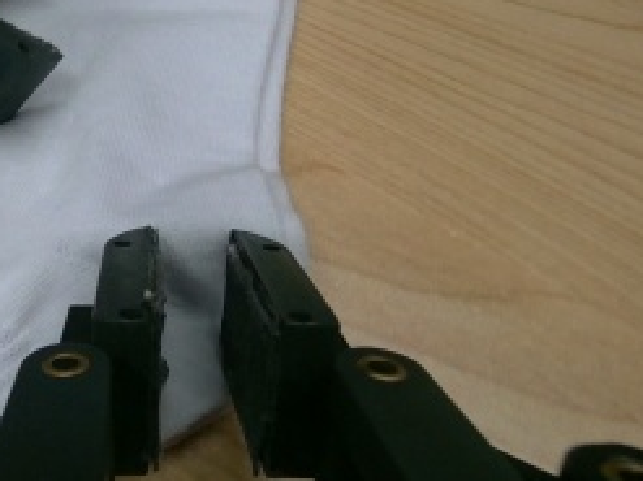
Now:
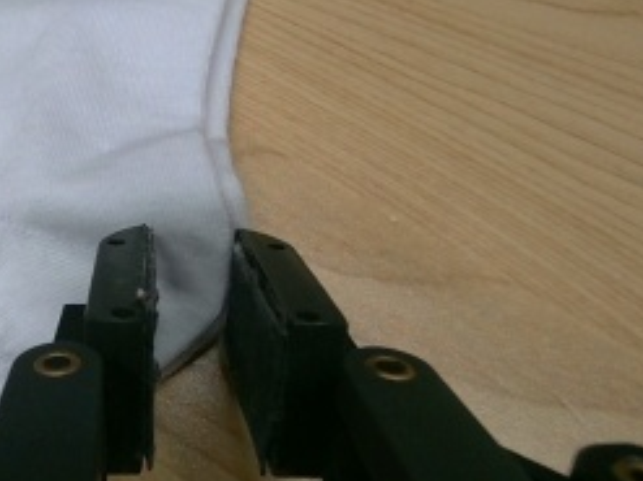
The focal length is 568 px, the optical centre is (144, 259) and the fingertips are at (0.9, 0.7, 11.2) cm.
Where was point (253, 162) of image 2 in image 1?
[311, 178]
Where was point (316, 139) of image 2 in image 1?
[372, 154]
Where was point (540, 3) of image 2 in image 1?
[581, 19]
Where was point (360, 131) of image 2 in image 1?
[415, 147]
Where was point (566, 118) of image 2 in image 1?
[615, 134]
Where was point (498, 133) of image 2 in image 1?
[550, 149]
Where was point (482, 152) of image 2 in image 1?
[537, 167]
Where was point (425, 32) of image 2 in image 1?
[471, 47]
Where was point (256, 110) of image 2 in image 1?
[310, 125]
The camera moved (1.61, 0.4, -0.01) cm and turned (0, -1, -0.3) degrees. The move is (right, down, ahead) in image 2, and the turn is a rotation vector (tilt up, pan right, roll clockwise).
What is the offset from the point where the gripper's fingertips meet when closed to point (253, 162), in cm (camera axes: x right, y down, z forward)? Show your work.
Match in image 1: (311, 178)
Lens distortion: small
With the camera's turn undone = (311, 178) rotated by (0, 1, 0.3) degrees = (322, 178)
Parallax in x = 322 − 253 = 69 px
Pixels from centre = 322 − 144 = 178 px
Depth = (focal length × move right − pixels from centre × move ahead) ÷ parallax = (568 × 1.61 − 178 × (-0.01)) ÷ 69 = (914.48 − (-1.78)) ÷ 69 = 916.26 ÷ 69 = 13.3 cm
Right of the camera = (x − centre x) × depth ÷ focal length = (253 − 144) × 13.3 ÷ 568 = 2.6 cm
Down from the camera = (y − centre y) × depth ÷ focal length = (162 − 259) × 13.3 ÷ 568 = -2.3 cm
Offset = (right, down, depth) − fingertips = (2.6, -2.3, 13.3) − (0.9, 0.7, 11.2) = (1.7, -3.0, 2.1) cm
Between the fingers? no
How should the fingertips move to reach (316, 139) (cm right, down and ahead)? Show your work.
Match in image 1: (372, 154)
Lens distortion: small
With the camera's turn undone = (372, 154) rotated by (0, 1, 0.3) degrees = (384, 154)
Parallax in x = 384 − 316 = 68 px
Pixels from centre = 384 − 144 = 240 px
Depth = (focal length × move right − pixels from centre × move ahead) ÷ parallax = (568 × 1.61 − 240 × (-0.01)) ÷ 68 = (914.48 − (-2.4)) ÷ 68 = 916.88 ÷ 68 = 13.5 cm
Right of the camera = (x − centre x) × depth ÷ focal length = (316 − 144) × 13.5 ÷ 568 = 4.1 cm
Down from the camera = (y − centre y) × depth ÷ focal length = (139 − 259) × 13.5 ÷ 568 = -2.9 cm
Offset = (right, down, depth) − fingertips = (4.1, -2.9, 13.5) − (0.9, 0.7, 11.2) = (3.2, -3.6, 2.3) cm
Between the fingers? no
